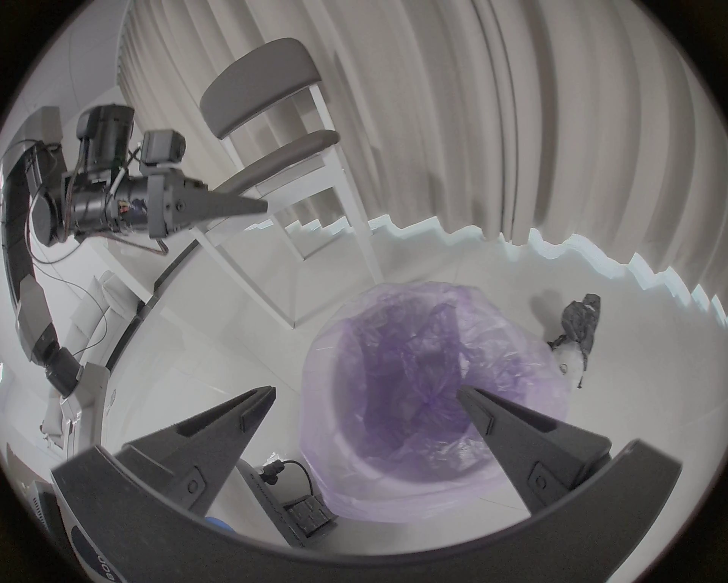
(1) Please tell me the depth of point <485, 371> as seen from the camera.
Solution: 183 millimeters
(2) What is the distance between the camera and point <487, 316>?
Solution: 200 millimeters
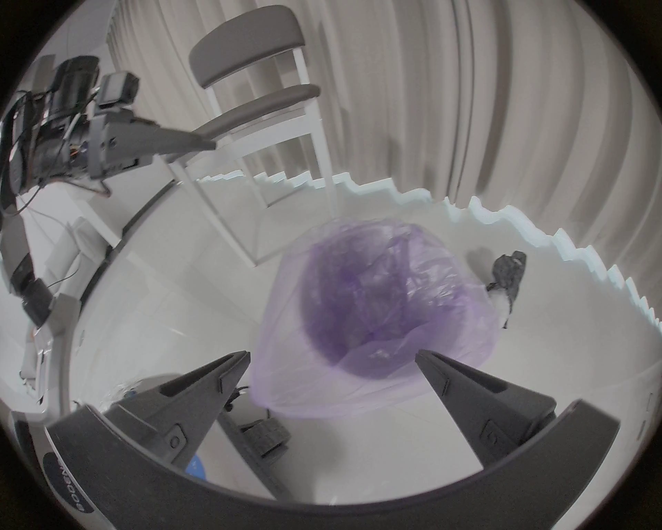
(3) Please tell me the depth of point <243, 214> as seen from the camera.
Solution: 876 millimeters
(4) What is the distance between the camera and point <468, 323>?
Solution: 159 millimeters
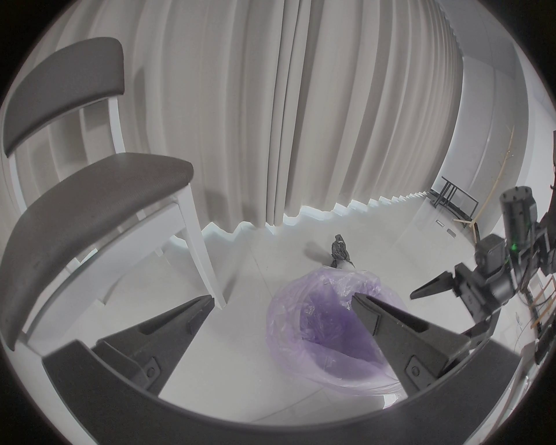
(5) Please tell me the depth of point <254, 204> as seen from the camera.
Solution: 651 millimeters
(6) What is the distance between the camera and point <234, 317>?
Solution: 412 millimeters
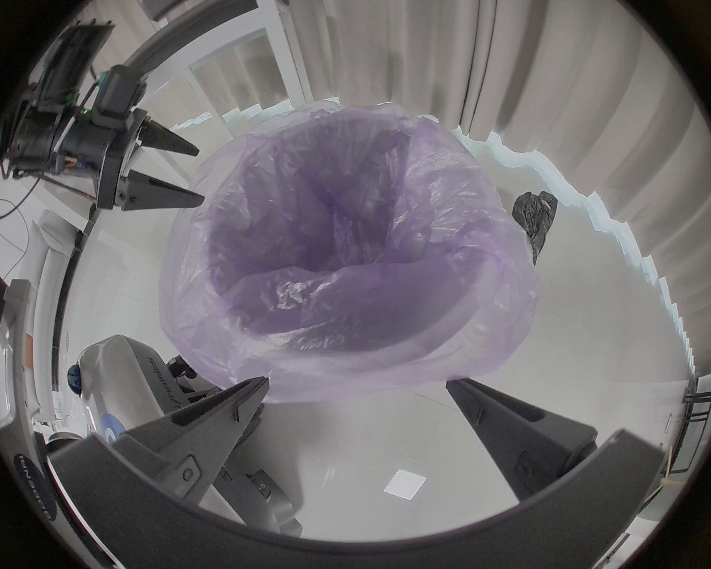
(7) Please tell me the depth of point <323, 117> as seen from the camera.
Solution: 158 millimeters
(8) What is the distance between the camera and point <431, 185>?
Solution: 149 millimeters
